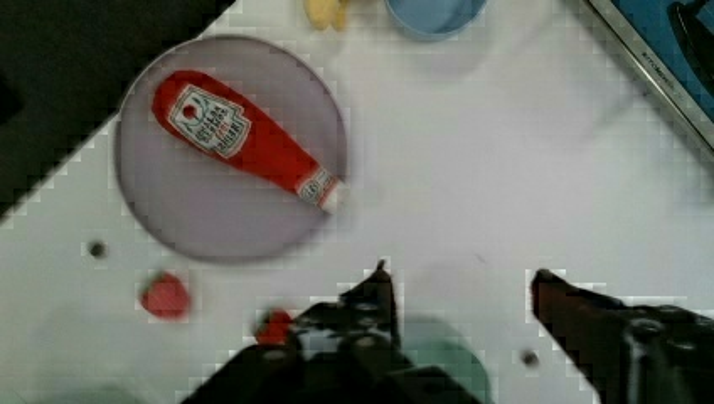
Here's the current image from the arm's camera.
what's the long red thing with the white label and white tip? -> it looks like a ketchup bottle, possibly a toy one.
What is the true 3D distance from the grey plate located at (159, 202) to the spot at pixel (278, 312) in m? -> Close to 0.182 m.
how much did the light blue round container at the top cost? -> i can't tell what it cost from a photo.
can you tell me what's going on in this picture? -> it's a view down at a white table with a red bottle on a greyish purple plate, a couple of small red strawberry-like things, a blue container, a blue and silver item in the corner, and black gripper fingers at the bottom.
